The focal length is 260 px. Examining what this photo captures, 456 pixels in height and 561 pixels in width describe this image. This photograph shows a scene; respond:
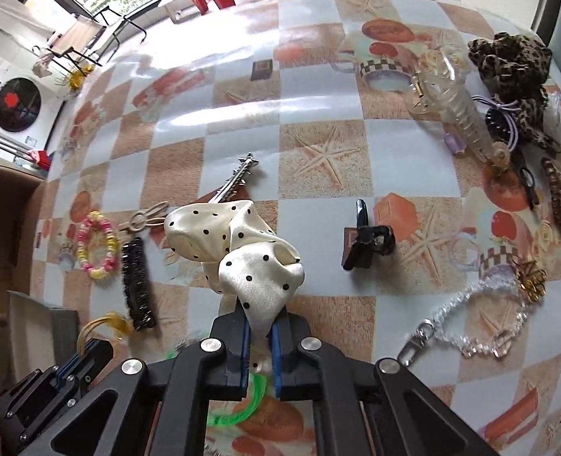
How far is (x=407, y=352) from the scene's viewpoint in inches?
5.36

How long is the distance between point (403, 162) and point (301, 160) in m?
0.075

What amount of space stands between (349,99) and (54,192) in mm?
409

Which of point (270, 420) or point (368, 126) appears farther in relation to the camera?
point (368, 126)

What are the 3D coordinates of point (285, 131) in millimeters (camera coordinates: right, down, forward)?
(5, -76, 191)

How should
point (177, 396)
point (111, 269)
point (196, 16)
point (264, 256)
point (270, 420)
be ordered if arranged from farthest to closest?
point (196, 16) > point (111, 269) > point (270, 420) > point (264, 256) > point (177, 396)

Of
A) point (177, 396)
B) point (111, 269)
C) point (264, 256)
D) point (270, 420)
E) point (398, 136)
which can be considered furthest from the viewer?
point (111, 269)

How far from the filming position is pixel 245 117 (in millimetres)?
203

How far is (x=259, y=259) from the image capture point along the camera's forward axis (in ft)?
0.339

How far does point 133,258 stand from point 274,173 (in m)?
0.141

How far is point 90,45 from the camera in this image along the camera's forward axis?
115.9 cm

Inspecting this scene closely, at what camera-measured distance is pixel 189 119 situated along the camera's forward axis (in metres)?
0.219

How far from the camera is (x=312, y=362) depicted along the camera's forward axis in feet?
0.238

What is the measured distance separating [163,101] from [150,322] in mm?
225

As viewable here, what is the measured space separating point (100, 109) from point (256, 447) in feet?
1.436

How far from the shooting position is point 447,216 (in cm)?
14.8

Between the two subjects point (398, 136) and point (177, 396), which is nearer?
point (177, 396)

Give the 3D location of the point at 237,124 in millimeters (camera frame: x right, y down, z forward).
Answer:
(-35, -88, 204)

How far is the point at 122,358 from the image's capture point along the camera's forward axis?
184mm

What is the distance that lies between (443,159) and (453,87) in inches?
2.25

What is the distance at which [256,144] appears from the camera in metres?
0.195

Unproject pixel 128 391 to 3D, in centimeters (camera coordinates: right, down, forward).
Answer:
(-3.9, 4.3, 4.8)

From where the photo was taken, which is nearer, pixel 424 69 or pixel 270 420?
pixel 270 420
